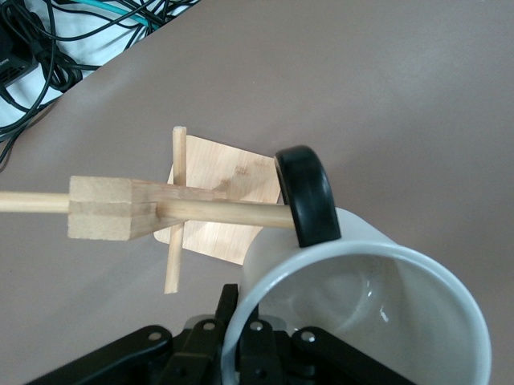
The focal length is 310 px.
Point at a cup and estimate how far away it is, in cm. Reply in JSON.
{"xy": [359, 286], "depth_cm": 20.0}
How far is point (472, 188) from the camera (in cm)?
45.7
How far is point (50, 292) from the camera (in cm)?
46.6
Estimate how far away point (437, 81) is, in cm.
45.9
